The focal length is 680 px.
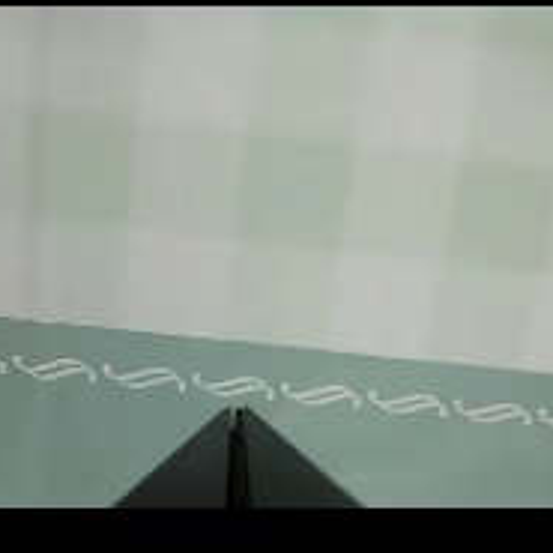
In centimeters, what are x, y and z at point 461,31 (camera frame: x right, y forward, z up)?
(6.9, 26.6, 9.2)

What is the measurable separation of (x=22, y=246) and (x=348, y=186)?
131mm

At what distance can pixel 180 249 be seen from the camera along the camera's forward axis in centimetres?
27.3

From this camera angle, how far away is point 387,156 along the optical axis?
273mm

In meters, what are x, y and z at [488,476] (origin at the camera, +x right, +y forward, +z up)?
(0.093, 0.308, -0.088)

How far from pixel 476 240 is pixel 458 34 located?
0.079 metres

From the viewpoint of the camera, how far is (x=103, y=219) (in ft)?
0.879

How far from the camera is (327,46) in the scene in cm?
26.3

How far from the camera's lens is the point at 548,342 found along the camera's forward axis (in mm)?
295

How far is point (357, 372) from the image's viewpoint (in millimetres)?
292

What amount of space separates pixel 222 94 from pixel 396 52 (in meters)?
0.067

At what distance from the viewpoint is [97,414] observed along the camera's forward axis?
28.5cm

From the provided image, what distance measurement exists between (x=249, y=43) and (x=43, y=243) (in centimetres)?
11.1

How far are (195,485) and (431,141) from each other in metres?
0.182

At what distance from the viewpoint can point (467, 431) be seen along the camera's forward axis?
30.2 centimetres

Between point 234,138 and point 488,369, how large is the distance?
0.143 m

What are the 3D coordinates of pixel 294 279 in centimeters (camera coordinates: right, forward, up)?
(0.7, 28.0, -0.1)

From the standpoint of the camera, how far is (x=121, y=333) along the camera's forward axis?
278 millimetres
